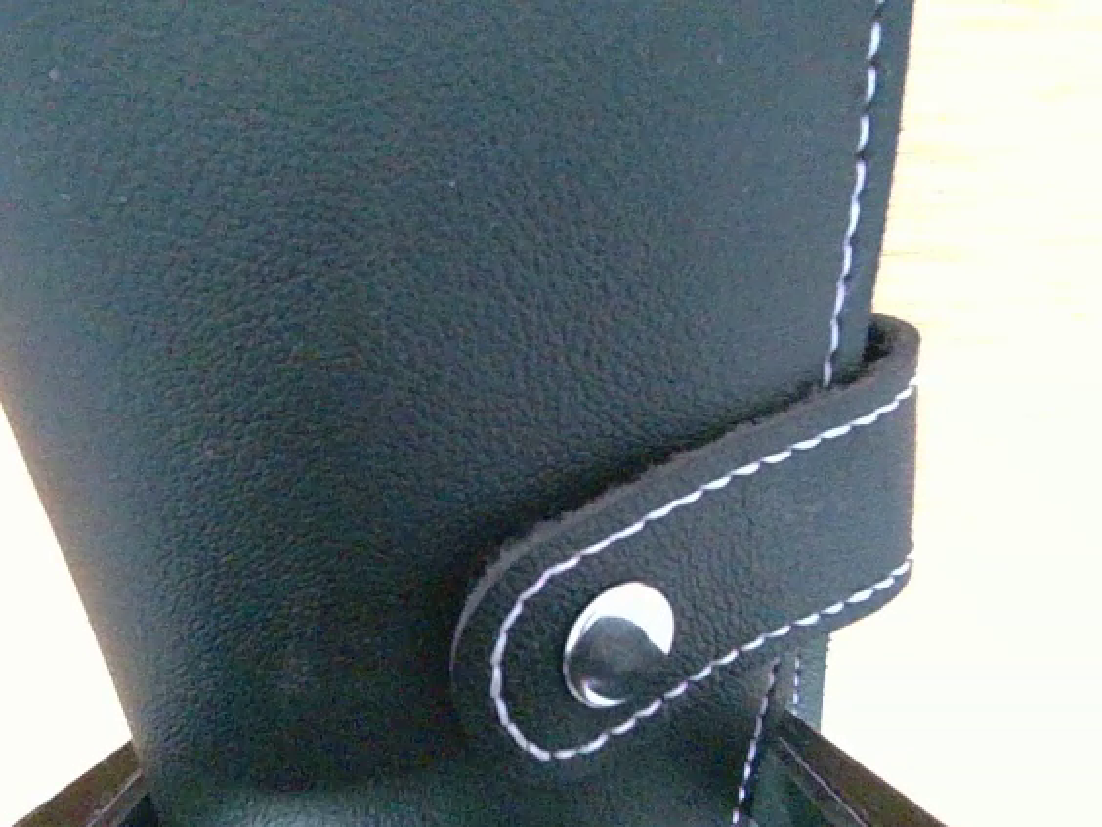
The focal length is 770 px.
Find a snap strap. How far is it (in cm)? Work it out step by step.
Pixel: (770, 536)
Opposite edges: (464, 719), (914, 439)
Size in pixels = √((914 - 464)² + (719 - 439)²) = 530 px
Actual size ≈ 4.3 cm
Depth = focal length · actual size / size in pixels = 770 · 4.3 / 530 = 6.2 cm
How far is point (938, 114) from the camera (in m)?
0.072
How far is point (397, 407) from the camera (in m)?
0.053
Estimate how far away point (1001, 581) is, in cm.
9.5
